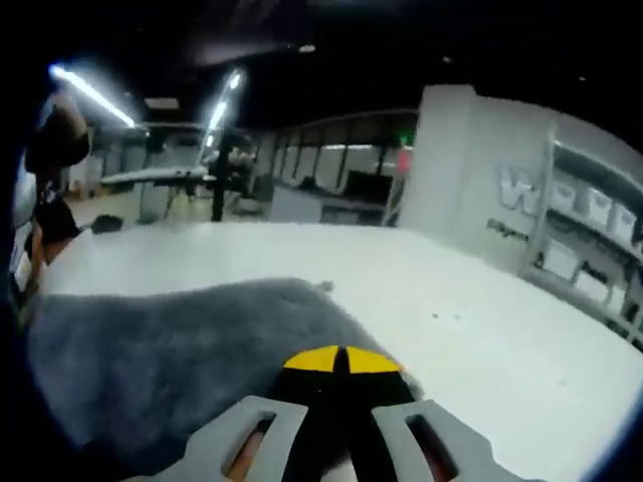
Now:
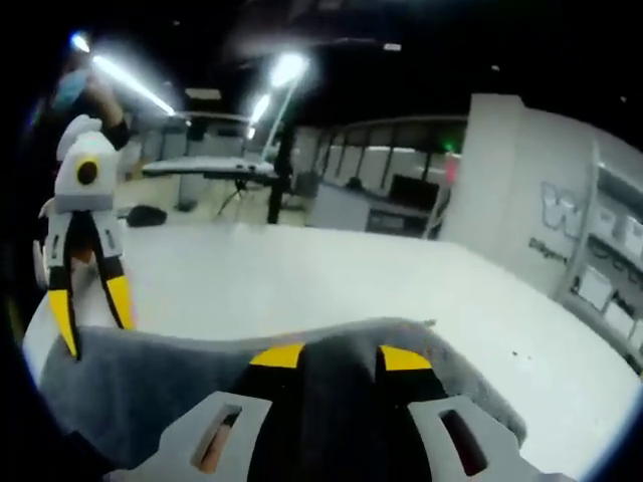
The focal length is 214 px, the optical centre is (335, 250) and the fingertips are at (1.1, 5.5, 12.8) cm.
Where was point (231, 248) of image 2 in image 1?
[180, 246]
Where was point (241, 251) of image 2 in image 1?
[189, 249]
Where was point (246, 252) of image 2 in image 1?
[193, 249]
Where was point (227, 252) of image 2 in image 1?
[176, 251]
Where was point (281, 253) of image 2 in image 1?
[224, 248]
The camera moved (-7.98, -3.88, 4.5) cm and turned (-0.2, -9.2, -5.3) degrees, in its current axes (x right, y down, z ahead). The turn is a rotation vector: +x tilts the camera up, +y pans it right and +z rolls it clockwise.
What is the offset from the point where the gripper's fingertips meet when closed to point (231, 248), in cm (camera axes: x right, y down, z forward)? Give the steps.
In image 1: (180, 246)
Lens distortion: too large to triangulate
Estimated depth ≈ 30.5 cm
Right of the camera ≈ -16.1 cm
Down from the camera ≈ -0.4 cm
Offset = (right, down, depth) - fingertips = (-16.1, -0.4, 30.5) - (1.1, 5.5, 12.8) = (-17.2, -5.9, 17.7) cm
Between the fingers? no
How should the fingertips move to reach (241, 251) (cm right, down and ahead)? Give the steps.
In image 1: (189, 249)
Lens distortion: too large to triangulate
Estimated depth ≈ 30.6 cm
Right of the camera ≈ -14.4 cm
Down from the camera ≈ 0.1 cm
Offset = (right, down, depth) - fingertips = (-14.4, 0.1, 30.6) - (1.1, 5.5, 12.8) = (-15.5, -5.4, 17.8) cm
Between the fingers? no
